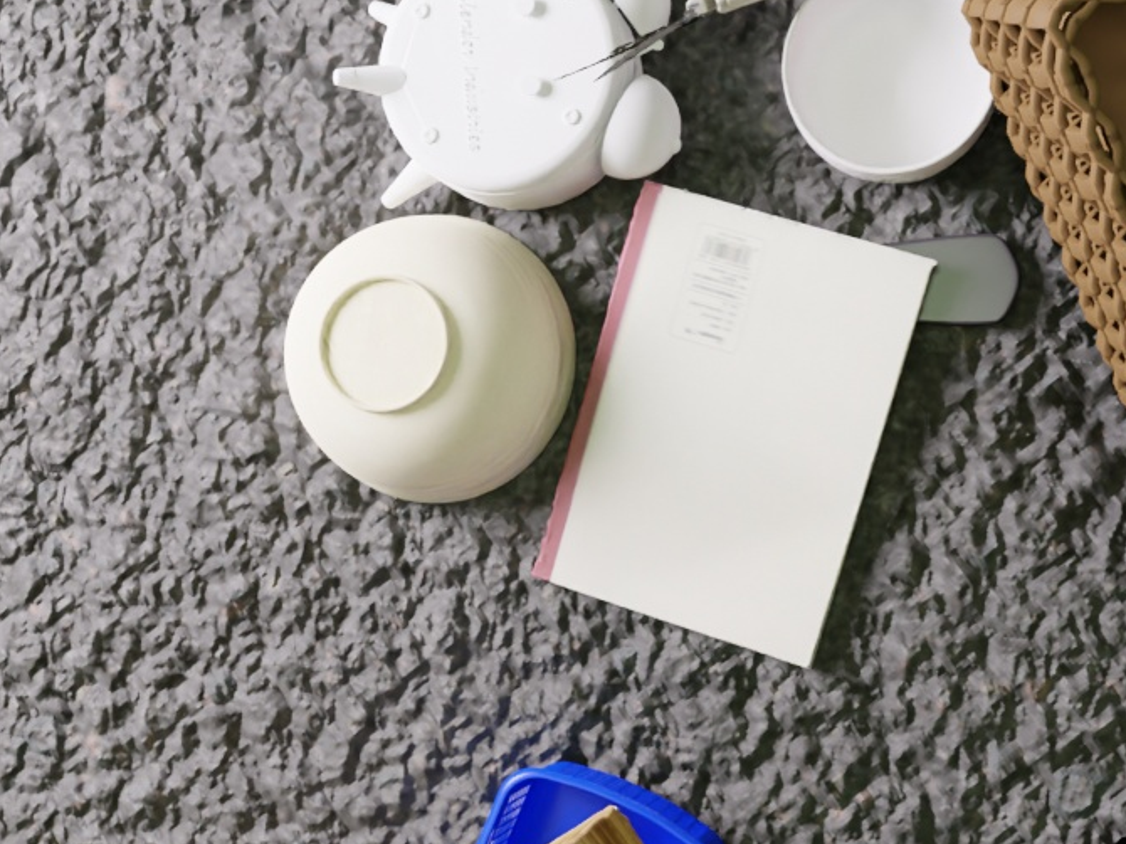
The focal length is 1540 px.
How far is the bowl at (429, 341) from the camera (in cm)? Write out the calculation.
Edge pixels: (283, 359), (574, 359)
Actual size ≈ 14.5 cm
Size in the image = 574 - 283 = 291 px
Distance from the camera = focal length * actual size / size in the image = 1540 * 14.5 / 291 = 76.7 cm
